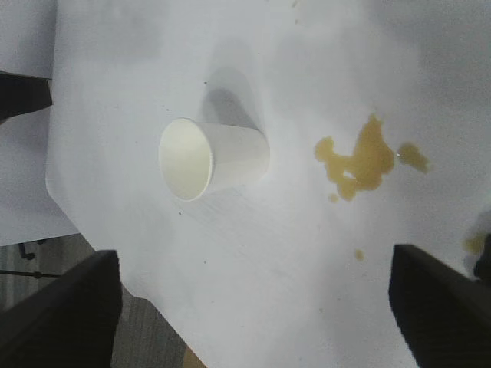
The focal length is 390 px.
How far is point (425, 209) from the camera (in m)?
0.27
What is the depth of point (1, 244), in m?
0.89
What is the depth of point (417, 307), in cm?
10.4
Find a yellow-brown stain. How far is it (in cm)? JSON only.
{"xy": [370, 161], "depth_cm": 29.0}
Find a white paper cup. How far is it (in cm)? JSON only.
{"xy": [189, 169], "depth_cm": 35.1}
